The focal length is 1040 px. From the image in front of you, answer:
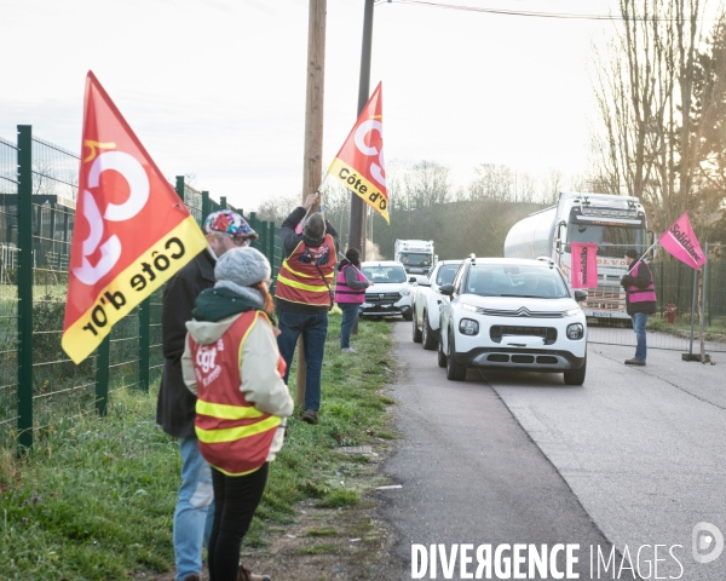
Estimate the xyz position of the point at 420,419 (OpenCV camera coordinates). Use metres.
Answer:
(0.58, 1.31, 10.59)

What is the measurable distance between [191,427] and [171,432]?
0.36 ft

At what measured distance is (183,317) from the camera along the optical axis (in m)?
4.96

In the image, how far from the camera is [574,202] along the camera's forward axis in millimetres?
29188

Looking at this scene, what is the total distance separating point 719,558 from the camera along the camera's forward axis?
219 inches

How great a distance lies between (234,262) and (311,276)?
5012 millimetres

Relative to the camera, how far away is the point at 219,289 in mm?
4320

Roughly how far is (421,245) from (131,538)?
53409 mm

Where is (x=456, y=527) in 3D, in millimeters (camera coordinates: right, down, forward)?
(552, 1392, 6125)

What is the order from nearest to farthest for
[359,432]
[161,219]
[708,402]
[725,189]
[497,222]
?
[161,219], [359,432], [708,402], [725,189], [497,222]

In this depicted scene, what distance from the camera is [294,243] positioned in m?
9.28

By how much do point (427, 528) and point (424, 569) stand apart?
0.85 metres

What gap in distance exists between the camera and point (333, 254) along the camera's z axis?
948cm

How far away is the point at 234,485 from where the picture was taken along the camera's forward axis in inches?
170

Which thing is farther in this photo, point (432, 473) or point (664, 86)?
point (664, 86)

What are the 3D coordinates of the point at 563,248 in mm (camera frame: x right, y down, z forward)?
(5530, -1153, 28734)

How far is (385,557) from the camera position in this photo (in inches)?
215

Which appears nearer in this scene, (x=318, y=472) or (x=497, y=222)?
(x=318, y=472)

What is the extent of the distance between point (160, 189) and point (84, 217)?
1.27 ft

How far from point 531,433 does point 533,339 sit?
159 inches

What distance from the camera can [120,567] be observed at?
486 cm

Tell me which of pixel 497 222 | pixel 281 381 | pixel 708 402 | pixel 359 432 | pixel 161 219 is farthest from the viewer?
pixel 497 222

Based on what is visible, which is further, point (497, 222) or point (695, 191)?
point (497, 222)
